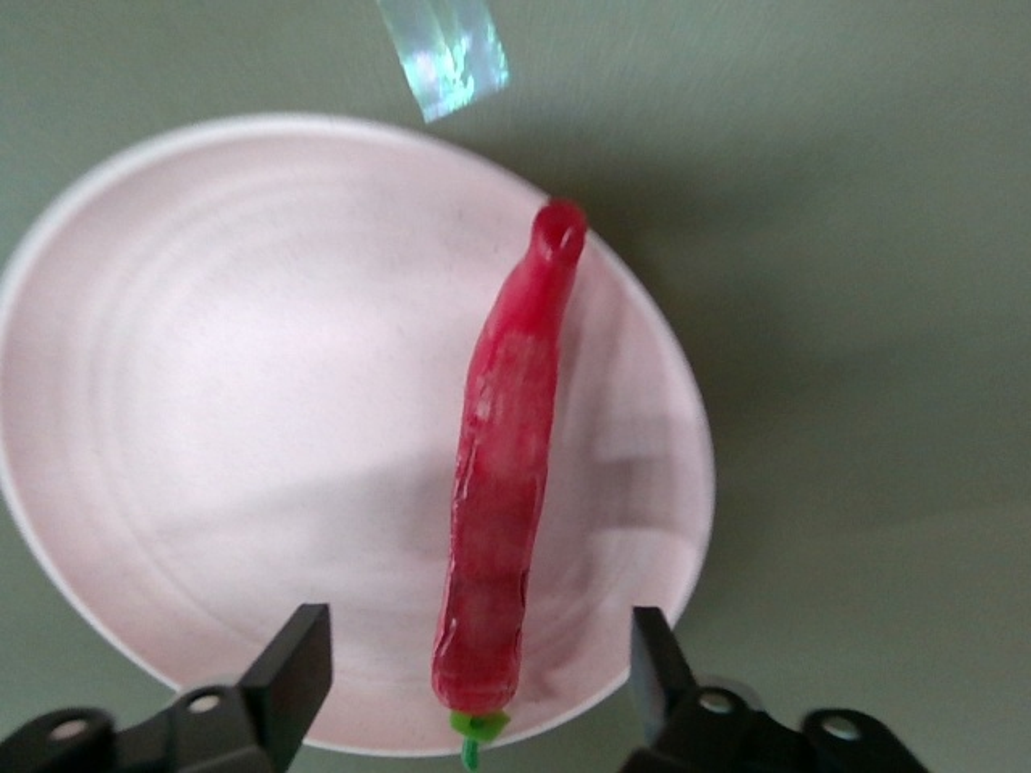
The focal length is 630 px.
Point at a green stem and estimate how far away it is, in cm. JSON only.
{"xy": [479, 727], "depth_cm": 19.5}
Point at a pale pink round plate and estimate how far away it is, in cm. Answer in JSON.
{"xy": [194, 403], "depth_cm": 18.1}
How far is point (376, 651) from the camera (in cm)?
21.2
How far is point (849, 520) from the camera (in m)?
0.191
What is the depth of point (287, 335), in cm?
17.2
